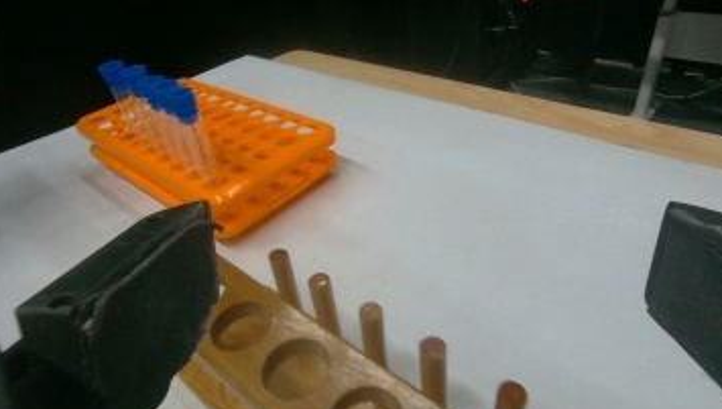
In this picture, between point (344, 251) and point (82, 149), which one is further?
point (82, 149)

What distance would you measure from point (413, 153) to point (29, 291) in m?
0.314

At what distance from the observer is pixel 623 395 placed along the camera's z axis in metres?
0.209

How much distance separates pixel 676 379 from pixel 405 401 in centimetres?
16.4

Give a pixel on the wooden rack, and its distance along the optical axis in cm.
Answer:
(302, 367), 15.4 cm

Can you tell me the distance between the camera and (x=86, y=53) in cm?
103.0

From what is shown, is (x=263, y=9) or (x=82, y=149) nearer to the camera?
(x=82, y=149)

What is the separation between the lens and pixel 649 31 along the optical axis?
1820 mm

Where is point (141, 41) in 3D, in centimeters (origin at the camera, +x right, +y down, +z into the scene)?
(-55.5, -41.4, 113.7)

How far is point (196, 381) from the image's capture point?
9.02 inches

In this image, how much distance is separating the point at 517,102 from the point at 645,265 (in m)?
0.288

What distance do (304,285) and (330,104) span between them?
277 mm

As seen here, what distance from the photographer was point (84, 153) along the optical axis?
48.7cm

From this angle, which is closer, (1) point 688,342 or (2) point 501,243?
(1) point 688,342

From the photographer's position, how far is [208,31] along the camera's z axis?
1.301 meters

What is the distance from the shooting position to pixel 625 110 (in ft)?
5.483

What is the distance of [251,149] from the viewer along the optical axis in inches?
14.22

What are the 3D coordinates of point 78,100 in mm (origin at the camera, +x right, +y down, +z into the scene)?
(-642, -237, 1032)
